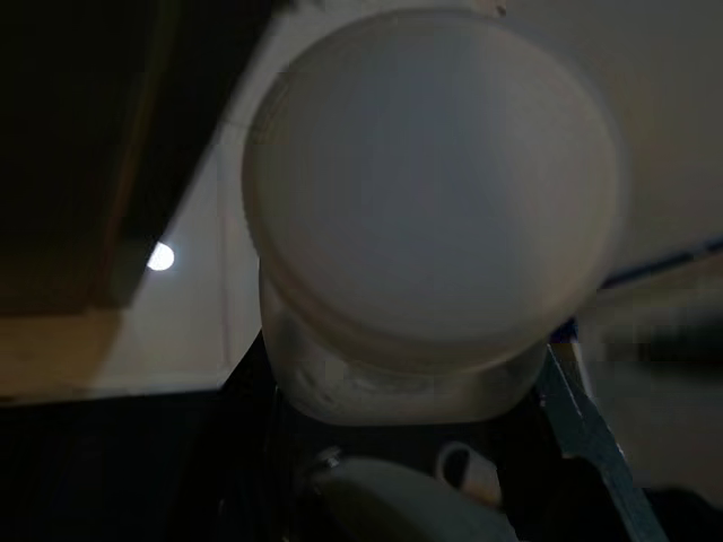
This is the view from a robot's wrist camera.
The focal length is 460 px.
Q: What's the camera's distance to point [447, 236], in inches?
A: 2.4 in.
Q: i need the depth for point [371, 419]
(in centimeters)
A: 7.3 cm.
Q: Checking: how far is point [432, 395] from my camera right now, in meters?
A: 0.068 m.
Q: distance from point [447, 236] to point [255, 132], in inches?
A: 1.2 in.
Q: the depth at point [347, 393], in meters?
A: 0.070 m.
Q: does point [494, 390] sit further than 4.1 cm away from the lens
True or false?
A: True.
